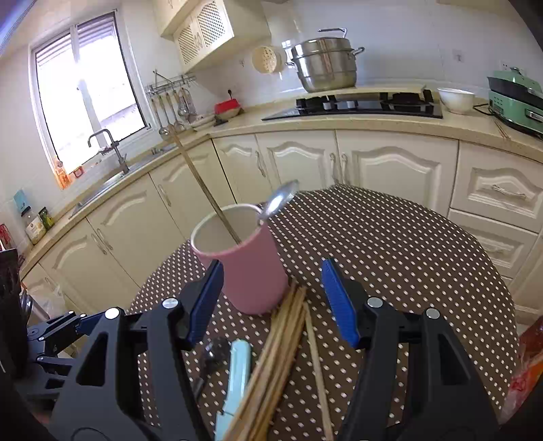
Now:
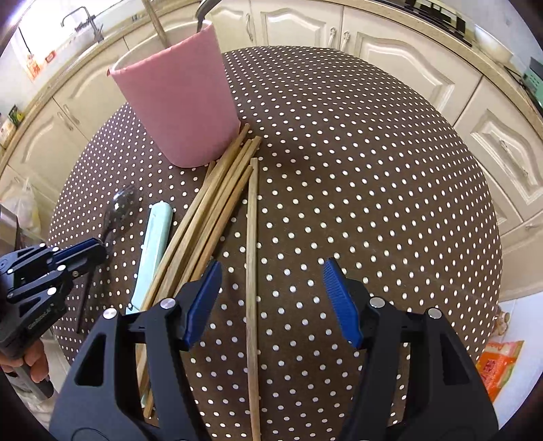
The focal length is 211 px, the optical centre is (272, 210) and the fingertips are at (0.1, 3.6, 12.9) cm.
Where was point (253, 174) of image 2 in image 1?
[307, 314]
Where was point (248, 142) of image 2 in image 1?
[298, 291]
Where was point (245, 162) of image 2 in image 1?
[300, 306]
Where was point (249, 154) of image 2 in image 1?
[301, 300]
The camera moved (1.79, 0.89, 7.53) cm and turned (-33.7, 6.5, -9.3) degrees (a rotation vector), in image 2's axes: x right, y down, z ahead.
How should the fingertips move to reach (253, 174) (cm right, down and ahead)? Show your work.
Match in image 1: (307, 314)
Lens distortion: too large to triangulate
Depth by eye ≈ 15.2 cm
Right of the camera = (x - centre x) × depth / focal length = (253 - 272) × 15.2 / 211 = -1.4 cm
Down from the camera = (y - centre y) × depth / focal length = (174 - 210) × 15.2 / 211 = -2.6 cm
Offset = (right, down, depth) - fingertips = (-1.4, -2.6, 15.2) - (0.1, 3.6, 12.9) = (-1.5, -6.2, 2.3) cm
Is that point where the fingertips would close? no
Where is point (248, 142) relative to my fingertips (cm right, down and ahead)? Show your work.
Match in image 1: (298, 291)
Lens distortion: too large to triangulate
Depth by eye ≈ 16.3 cm
Right of the camera ≈ -1.9 cm
Down from the camera ≈ -5.5 cm
Offset = (right, down, depth) - fingertips = (-1.9, -5.5, 16.3) - (0.1, 3.6, 12.9) = (-2.0, -9.1, 3.4) cm
Is that point where the fingertips would close? no
